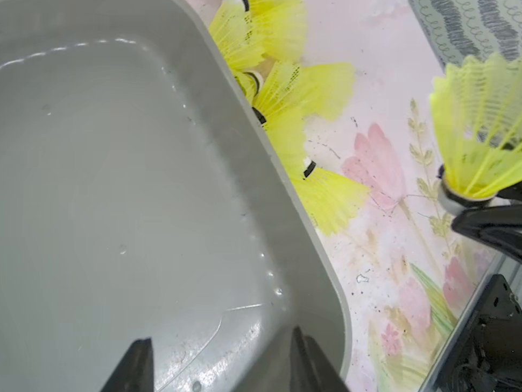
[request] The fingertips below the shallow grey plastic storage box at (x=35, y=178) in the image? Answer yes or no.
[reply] yes
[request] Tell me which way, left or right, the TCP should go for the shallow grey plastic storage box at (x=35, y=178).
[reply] left
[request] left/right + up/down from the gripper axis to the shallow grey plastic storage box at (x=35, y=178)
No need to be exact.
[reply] left: 14cm, down: 5cm
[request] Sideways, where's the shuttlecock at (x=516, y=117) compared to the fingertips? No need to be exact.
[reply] right: 13cm
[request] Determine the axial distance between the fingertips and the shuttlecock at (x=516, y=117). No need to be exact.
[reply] about 9cm
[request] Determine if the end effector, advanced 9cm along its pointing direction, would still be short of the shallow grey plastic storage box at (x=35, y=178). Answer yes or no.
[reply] yes
